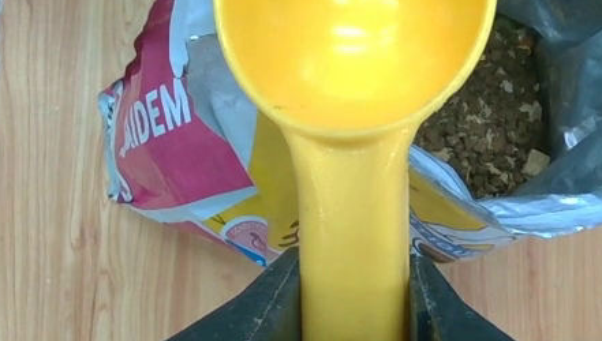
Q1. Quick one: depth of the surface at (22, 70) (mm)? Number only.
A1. 430

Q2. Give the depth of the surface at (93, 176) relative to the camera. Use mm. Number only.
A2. 435

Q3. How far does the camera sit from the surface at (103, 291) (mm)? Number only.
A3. 429

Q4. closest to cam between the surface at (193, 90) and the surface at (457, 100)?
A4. surface at (193, 90)

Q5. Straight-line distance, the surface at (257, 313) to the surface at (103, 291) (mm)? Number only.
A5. 356

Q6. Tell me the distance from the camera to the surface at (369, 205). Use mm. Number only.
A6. 113

